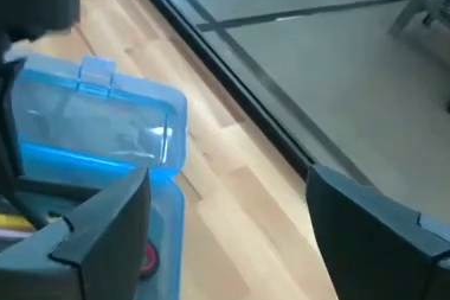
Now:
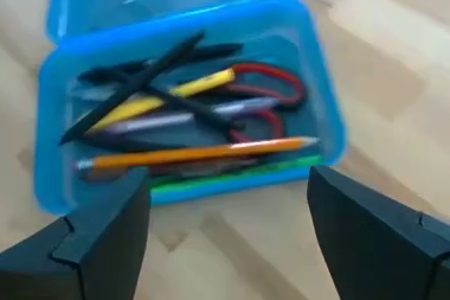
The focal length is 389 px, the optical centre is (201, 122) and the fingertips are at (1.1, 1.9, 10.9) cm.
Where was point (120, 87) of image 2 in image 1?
out of view
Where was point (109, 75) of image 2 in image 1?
out of view
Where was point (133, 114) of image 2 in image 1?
out of view
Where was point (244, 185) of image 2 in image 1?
out of view
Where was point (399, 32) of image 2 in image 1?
[243, 243]
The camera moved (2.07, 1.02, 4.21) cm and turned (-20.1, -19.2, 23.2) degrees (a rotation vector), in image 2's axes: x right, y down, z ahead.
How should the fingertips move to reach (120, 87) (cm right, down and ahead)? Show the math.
In image 1: out of view, so can't triangulate
Depth by eye ~ 32.5 cm
Right of the camera = (x - centre x) * depth / focal length = (120 - 201) * 32.5 / 389 = -6.8 cm
Down from the camera = (y - centre y) * depth / focal length = (87 - 122) * 32.5 / 389 = -2.9 cm
Offset = (right, down, depth) - fingertips = (-6.8, -2.9, 32.5) - (1.1, 1.9, 10.9) = (-7.9, -4.8, 21.6) cm
Would the fingertips close on that exact spot? no
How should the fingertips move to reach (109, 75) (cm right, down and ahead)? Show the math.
In image 1: out of view, so can't triangulate
Depth by eye ~ 32.9 cm
Right of the camera = (x - centre x) * depth / focal length = (109 - 201) * 32.9 / 389 = -7.8 cm
Down from the camera = (y - centre y) * depth / focal length = (75 - 122) * 32.9 / 389 = -4.0 cm
Offset = (right, down, depth) - fingertips = (-7.8, -4.0, 32.9) - (1.1, 1.9, 10.9) = (-8.9, -5.9, 22.0) cm
Would the fingertips close on that exact spot? no
